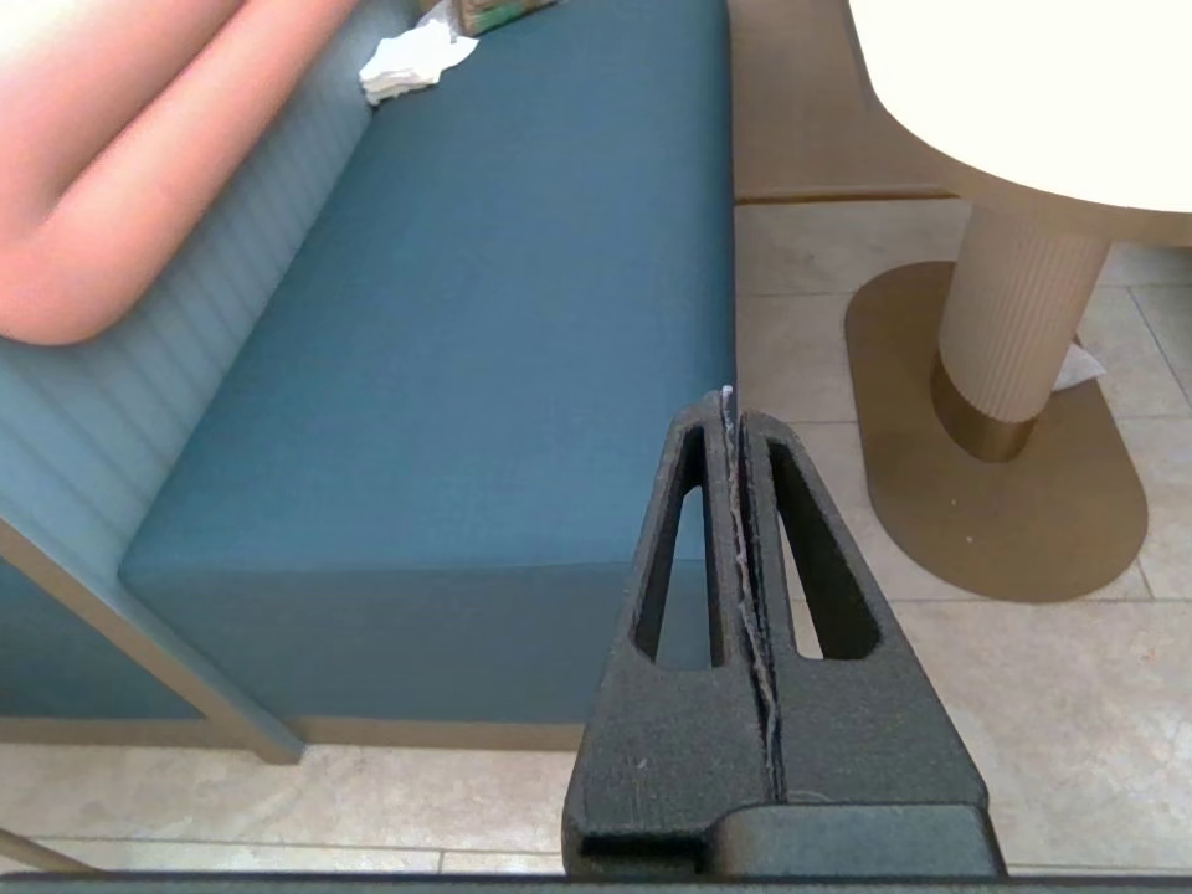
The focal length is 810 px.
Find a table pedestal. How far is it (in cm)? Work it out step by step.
Pixel: (1001, 473)
Endpoints: (969, 228), (1021, 600)
Apparent size = sqrt((1021 - 969)^2 + (600 - 228)^2) = 376 px
Actual size: about 48.1 cm
Depth = focal length * actual size / apparent size = 810 * 48.1 / 376 = 103.6 cm
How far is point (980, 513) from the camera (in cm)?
110.5
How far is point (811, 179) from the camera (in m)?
1.60
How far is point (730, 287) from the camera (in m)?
0.82
